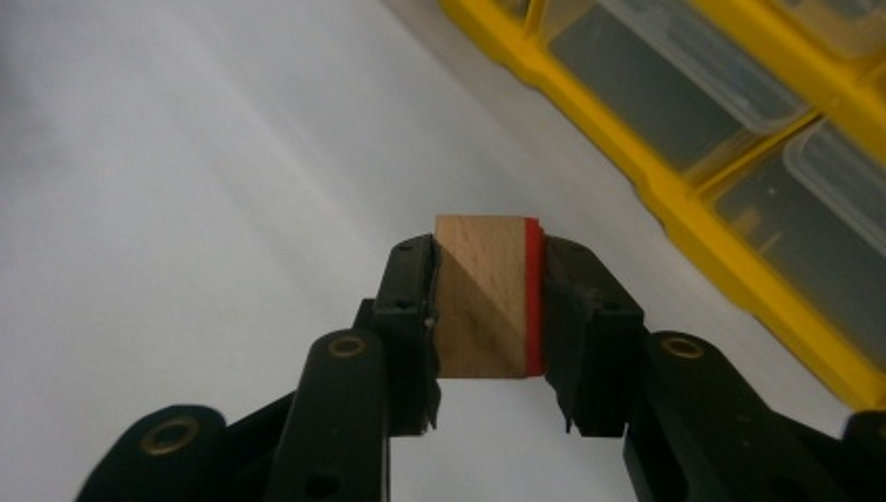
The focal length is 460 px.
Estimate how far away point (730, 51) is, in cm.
15.4
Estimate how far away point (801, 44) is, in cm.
13.8
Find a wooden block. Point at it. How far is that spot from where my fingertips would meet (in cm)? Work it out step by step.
Where the fingertips would meet: at (478, 277), depth ~ 11.2 cm
Wooden block: at (487, 329), depth ~ 9.4 cm
Forward = object depth - fingertip depth = 9.4 - 11.2 = -1.8 cm
Right of the fingertips ~ 0.1 cm
Down from the fingertips ~ 1.0 cm
Total distance = sqrt(forward**2 + right**2 + down**2) = sqrt((-1.8)**2 + 0.1**2 + 1.0**2) = 2.1 cm
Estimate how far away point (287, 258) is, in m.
0.249
